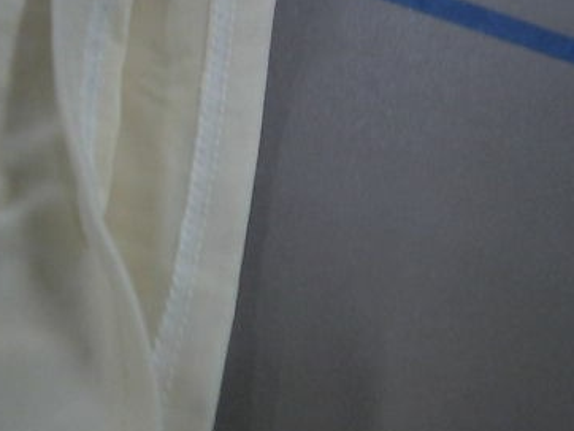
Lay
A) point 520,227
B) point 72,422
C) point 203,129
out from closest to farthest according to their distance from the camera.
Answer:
point 72,422
point 203,129
point 520,227

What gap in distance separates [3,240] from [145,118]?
51 millimetres

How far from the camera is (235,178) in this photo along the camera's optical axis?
0.715 feet

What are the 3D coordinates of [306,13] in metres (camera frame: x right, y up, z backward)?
(0.007, 0.066, -0.241)

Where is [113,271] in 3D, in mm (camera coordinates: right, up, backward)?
(-48, -16, -205)

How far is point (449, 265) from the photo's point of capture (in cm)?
23.1

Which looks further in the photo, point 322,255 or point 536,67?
point 536,67

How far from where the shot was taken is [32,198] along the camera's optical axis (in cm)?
20.5

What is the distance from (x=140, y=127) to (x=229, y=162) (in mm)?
27

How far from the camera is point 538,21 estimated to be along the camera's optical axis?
260 millimetres

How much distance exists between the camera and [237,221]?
0.710 ft

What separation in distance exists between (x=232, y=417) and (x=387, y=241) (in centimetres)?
7.1

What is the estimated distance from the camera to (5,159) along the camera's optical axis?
0.674 ft

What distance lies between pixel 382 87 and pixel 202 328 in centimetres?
9.8

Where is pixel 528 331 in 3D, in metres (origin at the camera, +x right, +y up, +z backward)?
(0.078, -0.038, -0.231)

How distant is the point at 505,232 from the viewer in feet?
0.780

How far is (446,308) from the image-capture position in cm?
22.7

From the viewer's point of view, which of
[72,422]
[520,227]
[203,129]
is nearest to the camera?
[72,422]

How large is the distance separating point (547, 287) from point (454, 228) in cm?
3.7

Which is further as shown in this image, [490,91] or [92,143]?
[490,91]

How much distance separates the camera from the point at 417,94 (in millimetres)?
243

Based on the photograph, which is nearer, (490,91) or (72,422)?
(72,422)

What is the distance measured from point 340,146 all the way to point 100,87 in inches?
2.89
